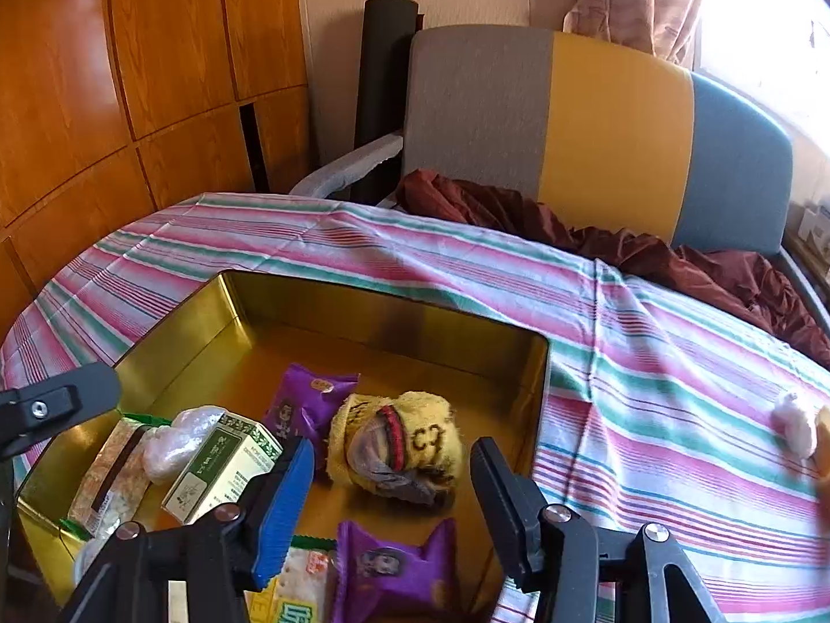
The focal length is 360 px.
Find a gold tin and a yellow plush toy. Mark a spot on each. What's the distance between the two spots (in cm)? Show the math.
Gold tin: at (381, 299), depth ≈ 23.8 cm
Yellow plush toy: at (410, 449), depth ≈ 15.7 cm
Offset in the image plane ≈ 8.0 cm
Depth offset = 23.8 - 15.7 = 8.1 cm
Total distance = √(offset in the image plane² + depth offset²) = √(8.0² + 8.1²) = 11.4 cm
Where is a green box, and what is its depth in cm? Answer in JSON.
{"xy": [220, 466], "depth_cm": 16.0}
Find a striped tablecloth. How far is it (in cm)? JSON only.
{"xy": [651, 385], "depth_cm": 22.5}
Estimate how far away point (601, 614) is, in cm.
12.2
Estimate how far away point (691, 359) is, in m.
0.238
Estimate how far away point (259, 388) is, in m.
0.249
